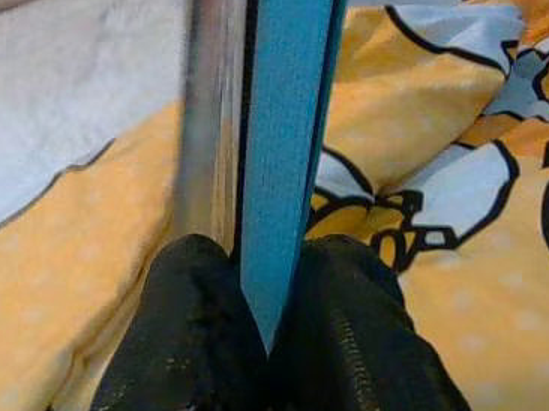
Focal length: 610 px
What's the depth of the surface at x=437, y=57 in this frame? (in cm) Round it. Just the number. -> 41
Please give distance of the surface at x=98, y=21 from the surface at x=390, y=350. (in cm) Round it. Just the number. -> 104
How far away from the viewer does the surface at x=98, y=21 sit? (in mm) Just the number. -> 1003
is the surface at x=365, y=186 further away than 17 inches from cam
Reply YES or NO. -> NO
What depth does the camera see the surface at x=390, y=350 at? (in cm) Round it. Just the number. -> 7
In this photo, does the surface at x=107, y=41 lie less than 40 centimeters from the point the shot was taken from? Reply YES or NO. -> NO
